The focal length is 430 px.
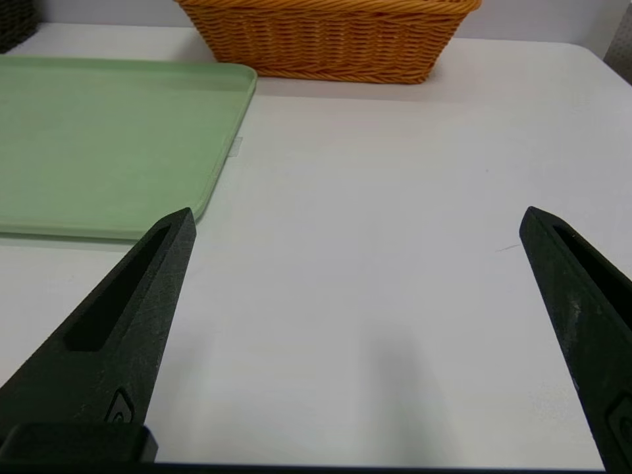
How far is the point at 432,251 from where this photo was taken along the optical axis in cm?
25.9

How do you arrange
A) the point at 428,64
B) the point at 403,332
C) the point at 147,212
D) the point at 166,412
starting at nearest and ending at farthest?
the point at 166,412 → the point at 403,332 → the point at 147,212 → the point at 428,64

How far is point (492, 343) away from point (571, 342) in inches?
5.04

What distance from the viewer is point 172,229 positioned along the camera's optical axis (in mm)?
104

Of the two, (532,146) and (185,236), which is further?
(532,146)

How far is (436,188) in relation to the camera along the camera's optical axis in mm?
309

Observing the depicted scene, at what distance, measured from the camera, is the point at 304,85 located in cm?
44.1

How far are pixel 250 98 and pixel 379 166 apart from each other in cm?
15.6

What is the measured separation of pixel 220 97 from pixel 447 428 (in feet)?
1.16

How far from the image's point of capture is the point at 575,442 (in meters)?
0.17

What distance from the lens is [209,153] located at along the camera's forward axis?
1.110 ft

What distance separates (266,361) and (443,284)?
0.351ft

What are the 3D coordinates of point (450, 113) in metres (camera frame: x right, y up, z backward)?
(0.126, 0.116, -0.399)

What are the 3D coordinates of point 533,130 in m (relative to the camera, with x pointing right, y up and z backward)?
(0.194, 0.095, -0.378)

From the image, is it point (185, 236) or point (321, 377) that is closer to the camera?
point (185, 236)

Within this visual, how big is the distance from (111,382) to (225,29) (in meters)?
0.41

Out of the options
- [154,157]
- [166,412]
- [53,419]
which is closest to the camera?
[53,419]

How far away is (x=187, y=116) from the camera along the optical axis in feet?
1.26

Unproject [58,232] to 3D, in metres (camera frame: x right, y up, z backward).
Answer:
(-0.159, 0.003, -0.263)

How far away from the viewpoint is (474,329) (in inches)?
8.53

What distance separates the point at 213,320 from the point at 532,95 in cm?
39.9

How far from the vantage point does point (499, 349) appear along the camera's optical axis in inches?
8.19

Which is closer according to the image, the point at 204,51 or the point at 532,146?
the point at 532,146
